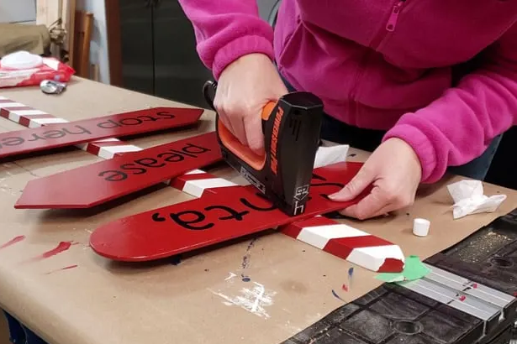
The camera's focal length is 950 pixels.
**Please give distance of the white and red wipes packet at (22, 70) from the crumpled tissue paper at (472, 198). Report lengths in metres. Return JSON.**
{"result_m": 0.99}

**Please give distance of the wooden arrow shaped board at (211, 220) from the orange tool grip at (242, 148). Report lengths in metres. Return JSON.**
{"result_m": 0.19}

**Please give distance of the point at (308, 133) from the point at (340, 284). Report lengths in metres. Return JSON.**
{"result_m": 0.20}

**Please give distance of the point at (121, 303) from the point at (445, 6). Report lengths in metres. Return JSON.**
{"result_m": 0.60}

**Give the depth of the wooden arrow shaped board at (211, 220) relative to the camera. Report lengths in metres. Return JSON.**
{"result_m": 1.21}

